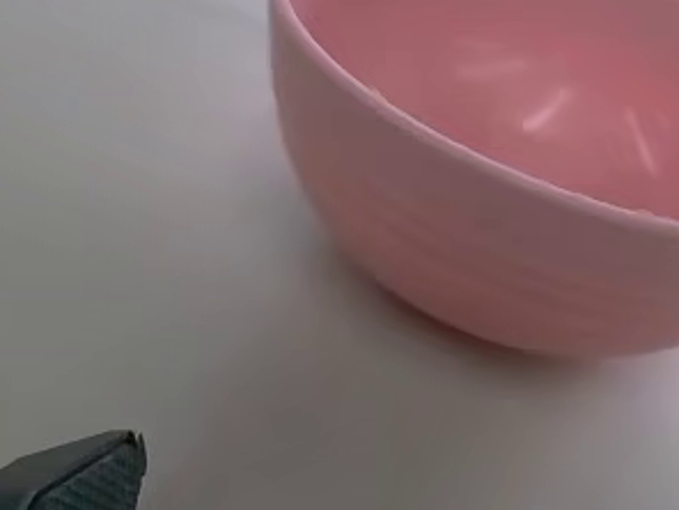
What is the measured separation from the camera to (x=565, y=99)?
0.261 m

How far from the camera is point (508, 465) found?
0.577 feet

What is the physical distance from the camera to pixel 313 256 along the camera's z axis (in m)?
0.216

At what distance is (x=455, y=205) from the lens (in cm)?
15.9

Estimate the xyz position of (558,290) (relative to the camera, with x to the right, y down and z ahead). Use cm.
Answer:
(4.0, 0.7, 16.5)

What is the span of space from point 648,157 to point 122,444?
193mm

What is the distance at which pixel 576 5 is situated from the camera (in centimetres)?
25.8

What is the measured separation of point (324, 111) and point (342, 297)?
0.051 m

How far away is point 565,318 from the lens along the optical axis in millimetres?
171

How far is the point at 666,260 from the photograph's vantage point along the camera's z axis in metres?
0.155

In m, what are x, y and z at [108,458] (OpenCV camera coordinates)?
(-0.024, 0.021, 0.091)

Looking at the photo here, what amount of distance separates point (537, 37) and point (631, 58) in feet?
0.087

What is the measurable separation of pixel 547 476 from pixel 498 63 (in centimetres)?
12.9

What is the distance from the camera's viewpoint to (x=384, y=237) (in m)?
0.177

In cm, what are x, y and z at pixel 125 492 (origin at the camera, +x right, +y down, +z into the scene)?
(-2.3, 2.5, 9.5)

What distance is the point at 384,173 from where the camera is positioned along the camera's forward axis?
0.165m

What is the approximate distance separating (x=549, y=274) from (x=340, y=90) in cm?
4.9
